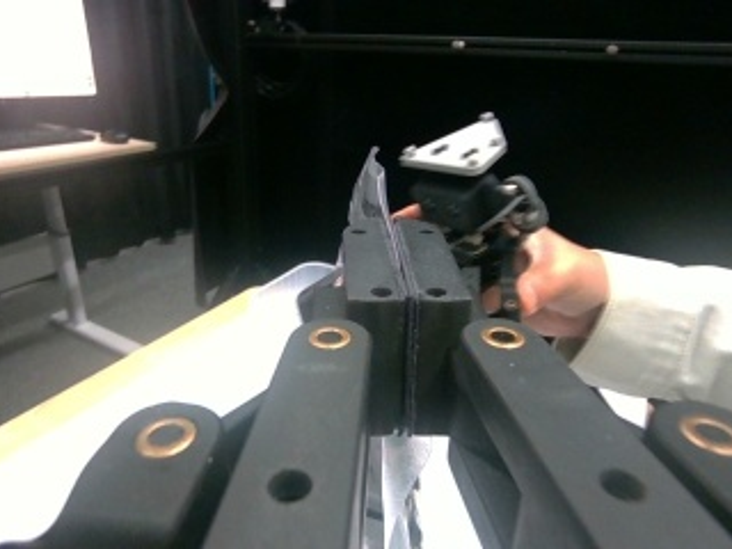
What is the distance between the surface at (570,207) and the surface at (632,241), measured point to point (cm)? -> 14.1
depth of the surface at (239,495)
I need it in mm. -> 49
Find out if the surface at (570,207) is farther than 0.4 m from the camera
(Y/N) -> Y.
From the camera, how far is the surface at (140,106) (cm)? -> 224.7
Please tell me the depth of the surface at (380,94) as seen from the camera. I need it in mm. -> 1176
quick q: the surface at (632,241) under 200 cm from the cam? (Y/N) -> Y.
